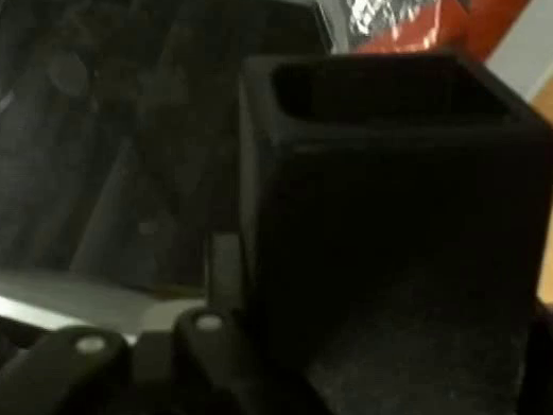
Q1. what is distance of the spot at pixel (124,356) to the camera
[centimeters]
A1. Approx. 11.7 centimeters

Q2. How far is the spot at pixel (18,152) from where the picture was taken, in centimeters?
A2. Approx. 31.4 centimeters

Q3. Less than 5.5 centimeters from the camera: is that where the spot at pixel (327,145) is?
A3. No

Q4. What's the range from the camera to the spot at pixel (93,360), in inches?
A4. Approx. 4.4 inches

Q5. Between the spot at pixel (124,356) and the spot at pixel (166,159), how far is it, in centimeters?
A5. Approx. 21.9 centimeters

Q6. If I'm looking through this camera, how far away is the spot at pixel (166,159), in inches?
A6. Approx. 13.0 inches

